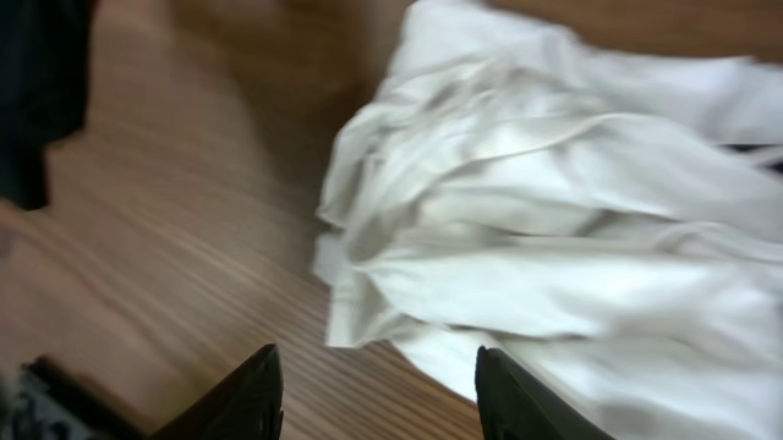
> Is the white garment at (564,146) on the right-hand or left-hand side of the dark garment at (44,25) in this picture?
Right.
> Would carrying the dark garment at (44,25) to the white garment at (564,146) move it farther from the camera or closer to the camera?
Closer.
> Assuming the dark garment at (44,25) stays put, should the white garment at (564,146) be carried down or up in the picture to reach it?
Up.
